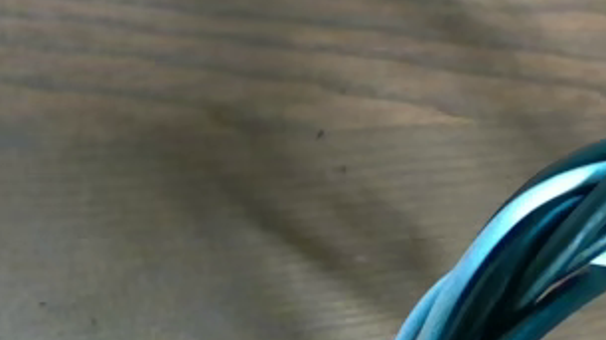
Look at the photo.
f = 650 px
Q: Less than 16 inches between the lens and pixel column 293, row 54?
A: yes
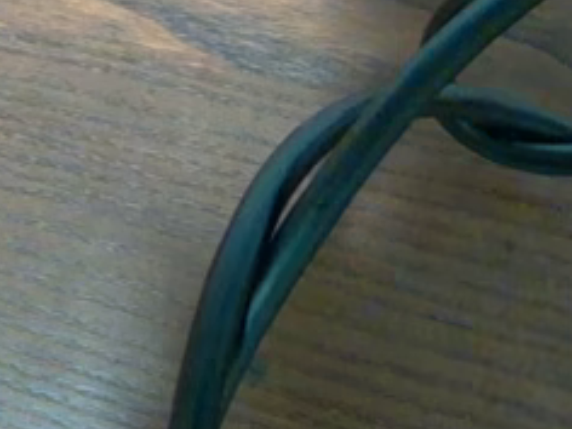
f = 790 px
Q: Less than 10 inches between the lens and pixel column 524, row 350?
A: yes
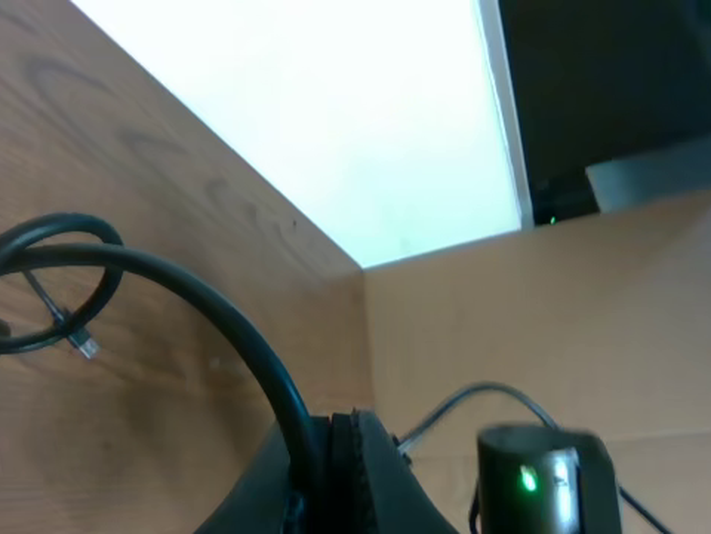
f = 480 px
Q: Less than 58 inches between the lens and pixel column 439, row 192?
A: yes
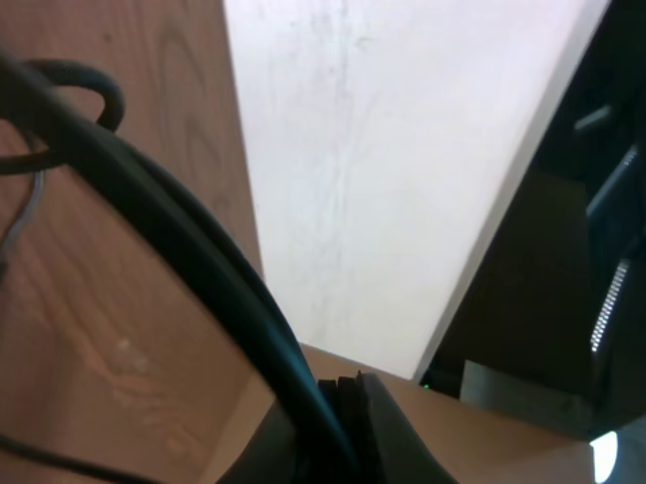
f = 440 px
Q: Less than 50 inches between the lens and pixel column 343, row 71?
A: yes
